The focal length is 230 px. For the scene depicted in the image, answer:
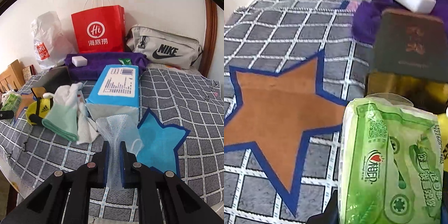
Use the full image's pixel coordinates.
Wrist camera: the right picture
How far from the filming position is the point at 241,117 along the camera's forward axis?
0.234m

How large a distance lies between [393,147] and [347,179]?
0.026m

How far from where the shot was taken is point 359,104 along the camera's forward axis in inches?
4.36

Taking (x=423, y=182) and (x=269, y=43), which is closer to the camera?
(x=423, y=182)

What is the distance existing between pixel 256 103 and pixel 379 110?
17.6 cm

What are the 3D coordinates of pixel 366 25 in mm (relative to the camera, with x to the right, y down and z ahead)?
(34, -112, 276)

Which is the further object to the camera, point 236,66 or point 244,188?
point 236,66

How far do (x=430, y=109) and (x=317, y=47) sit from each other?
0.173 metres

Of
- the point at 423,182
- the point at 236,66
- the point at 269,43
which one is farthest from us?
the point at 269,43

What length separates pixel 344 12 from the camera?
1.156ft

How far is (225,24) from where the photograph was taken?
0.346m

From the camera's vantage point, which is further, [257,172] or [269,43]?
[269,43]

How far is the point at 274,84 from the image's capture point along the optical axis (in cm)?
25.8

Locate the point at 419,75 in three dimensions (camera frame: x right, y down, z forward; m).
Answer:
(0.069, -0.032, 0.179)

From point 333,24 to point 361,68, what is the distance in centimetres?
10.9

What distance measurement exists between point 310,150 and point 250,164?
2.40 inches

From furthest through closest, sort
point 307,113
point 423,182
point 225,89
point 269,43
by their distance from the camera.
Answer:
point 269,43
point 225,89
point 307,113
point 423,182

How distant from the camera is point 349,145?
0.340 ft

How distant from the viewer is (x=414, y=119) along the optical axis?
0.111 metres

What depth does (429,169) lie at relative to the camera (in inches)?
3.90

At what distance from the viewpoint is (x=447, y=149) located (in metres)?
0.184

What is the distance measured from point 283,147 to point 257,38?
194 millimetres

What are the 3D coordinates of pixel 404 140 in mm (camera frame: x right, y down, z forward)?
(33, 14, 104)
